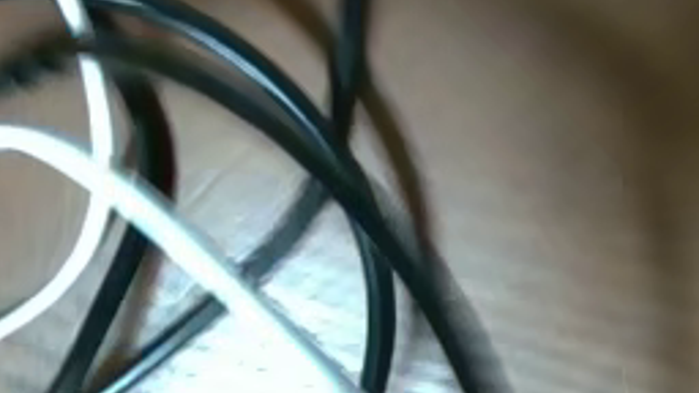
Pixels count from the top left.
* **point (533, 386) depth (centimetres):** 15
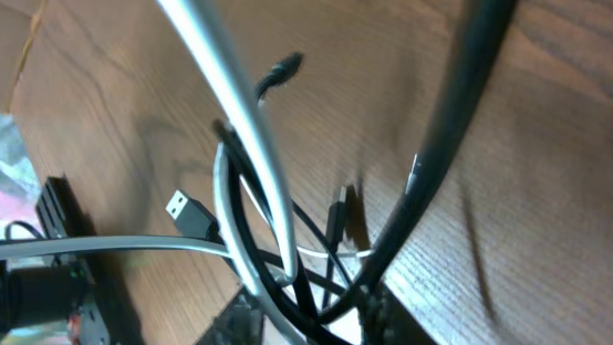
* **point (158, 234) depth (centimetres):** 37
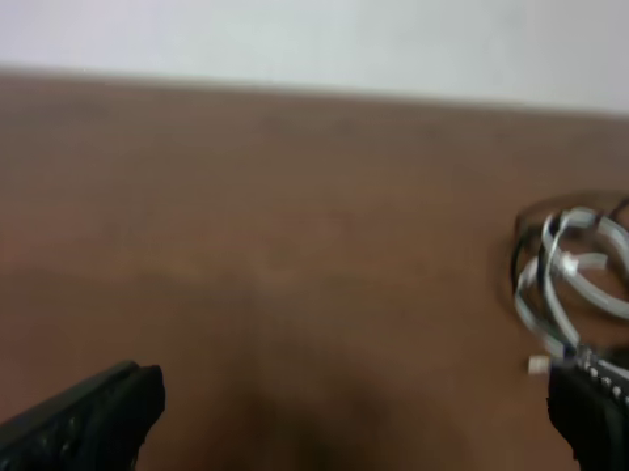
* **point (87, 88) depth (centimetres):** 54
